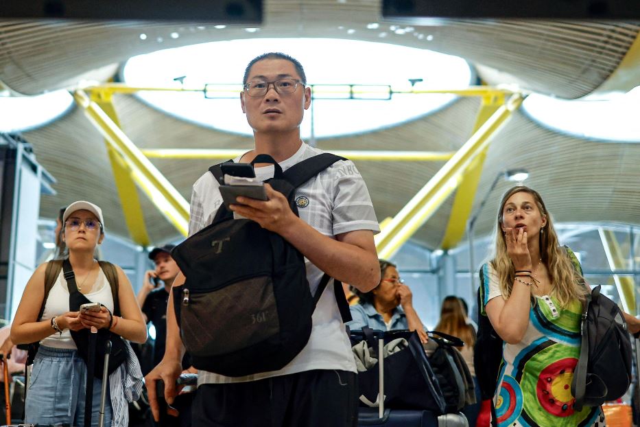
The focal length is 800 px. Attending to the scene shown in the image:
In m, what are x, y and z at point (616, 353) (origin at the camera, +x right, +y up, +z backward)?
(1.31, -0.62, -3.55)

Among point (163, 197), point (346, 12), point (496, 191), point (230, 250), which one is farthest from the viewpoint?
point (496, 191)

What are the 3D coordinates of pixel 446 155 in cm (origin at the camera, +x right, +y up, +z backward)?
(407, 187, -2581)

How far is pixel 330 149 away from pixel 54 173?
9.23 meters

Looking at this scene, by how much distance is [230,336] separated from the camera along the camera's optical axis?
2.05 m

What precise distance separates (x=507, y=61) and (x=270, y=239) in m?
15.6

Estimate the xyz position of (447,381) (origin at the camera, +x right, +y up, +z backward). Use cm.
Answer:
(94, -124, -592)

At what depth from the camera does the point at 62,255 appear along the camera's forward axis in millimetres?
5043

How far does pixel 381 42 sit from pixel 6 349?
505 inches

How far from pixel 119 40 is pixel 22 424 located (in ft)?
42.7

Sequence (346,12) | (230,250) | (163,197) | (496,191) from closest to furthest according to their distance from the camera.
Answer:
1. (230,250)
2. (346,12)
3. (163,197)
4. (496,191)

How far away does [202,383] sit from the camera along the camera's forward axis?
2.23 metres

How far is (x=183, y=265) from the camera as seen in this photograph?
217 centimetres

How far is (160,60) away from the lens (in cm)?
2178

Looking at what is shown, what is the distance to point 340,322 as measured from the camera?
224cm

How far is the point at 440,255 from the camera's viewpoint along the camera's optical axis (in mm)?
32375

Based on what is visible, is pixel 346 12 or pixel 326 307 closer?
pixel 326 307

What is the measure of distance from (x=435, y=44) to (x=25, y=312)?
43.9ft

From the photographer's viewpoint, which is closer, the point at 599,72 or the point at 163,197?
the point at 599,72

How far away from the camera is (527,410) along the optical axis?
353cm

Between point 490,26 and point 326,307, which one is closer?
point 326,307

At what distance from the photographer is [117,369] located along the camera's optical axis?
182 inches

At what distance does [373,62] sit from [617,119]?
22.0 ft
